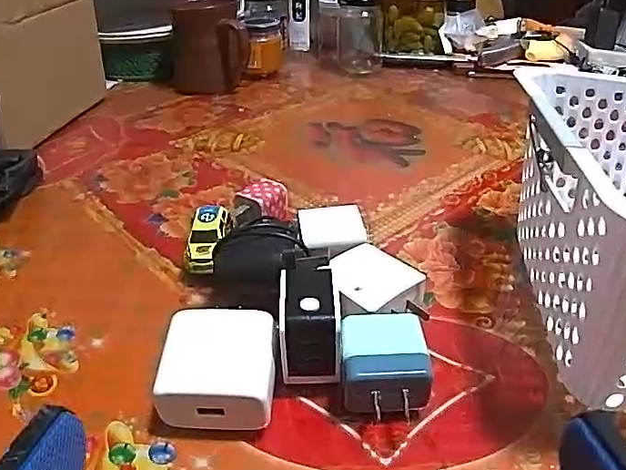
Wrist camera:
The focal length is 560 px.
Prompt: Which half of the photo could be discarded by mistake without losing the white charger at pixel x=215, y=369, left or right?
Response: right

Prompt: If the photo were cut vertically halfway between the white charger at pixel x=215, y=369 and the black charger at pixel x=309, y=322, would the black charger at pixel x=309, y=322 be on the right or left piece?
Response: right

